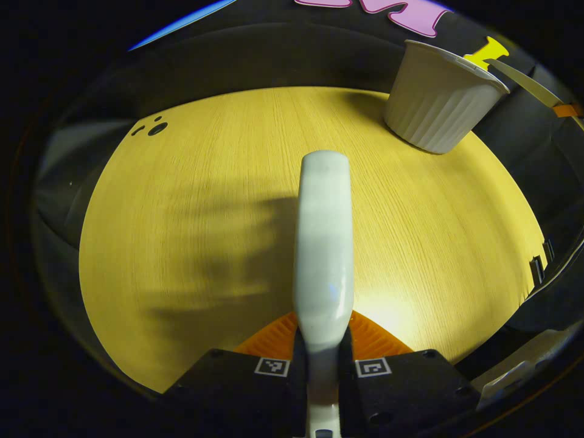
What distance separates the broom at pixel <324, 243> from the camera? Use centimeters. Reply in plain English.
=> The camera sees the broom at pixel <324, 243> at a depth of 9.8 centimeters.
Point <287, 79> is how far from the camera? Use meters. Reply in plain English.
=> Measured from the camera, point <287, 79> is 0.301 meters away.
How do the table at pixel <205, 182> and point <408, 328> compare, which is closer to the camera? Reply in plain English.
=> In the comparison between the table at pixel <205, 182> and point <408, 328>, the closer to the camera is point <408, 328>.
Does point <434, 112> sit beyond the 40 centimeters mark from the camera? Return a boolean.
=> false
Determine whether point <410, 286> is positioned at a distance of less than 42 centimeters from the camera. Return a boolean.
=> true
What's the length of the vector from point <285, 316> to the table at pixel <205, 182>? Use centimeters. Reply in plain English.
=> Straight-line distance, point <285, 316> to the table at pixel <205, 182>: 19.4 centimeters.
